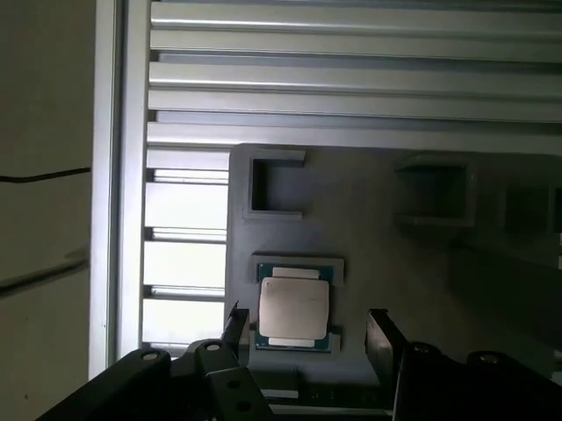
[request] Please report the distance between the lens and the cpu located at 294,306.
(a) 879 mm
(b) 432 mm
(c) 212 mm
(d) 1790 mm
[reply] c
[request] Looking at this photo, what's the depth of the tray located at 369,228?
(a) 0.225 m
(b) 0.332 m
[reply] a
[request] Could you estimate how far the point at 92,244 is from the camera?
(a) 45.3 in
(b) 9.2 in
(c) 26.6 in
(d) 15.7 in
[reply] b
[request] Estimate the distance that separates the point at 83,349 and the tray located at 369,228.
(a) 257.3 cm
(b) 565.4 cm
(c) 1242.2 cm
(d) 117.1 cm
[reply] d
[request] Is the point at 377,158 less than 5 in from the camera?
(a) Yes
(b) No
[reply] b
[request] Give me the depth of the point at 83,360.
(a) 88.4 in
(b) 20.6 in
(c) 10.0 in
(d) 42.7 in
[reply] d
